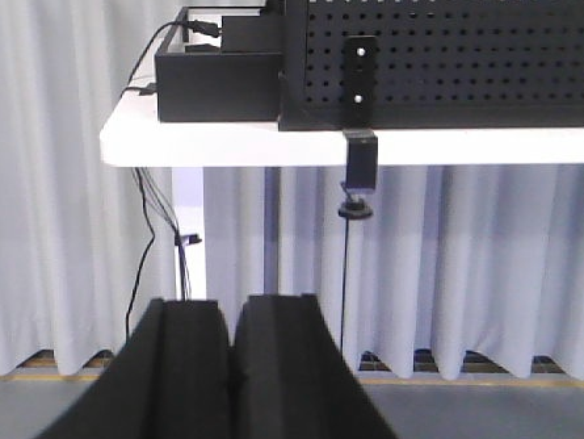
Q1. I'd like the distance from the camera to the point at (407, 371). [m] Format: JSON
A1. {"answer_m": 1.64}

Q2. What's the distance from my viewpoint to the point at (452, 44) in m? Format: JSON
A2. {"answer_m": 0.63}

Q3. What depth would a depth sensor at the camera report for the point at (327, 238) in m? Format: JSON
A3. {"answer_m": 1.47}

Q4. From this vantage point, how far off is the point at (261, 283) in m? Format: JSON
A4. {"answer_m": 1.51}

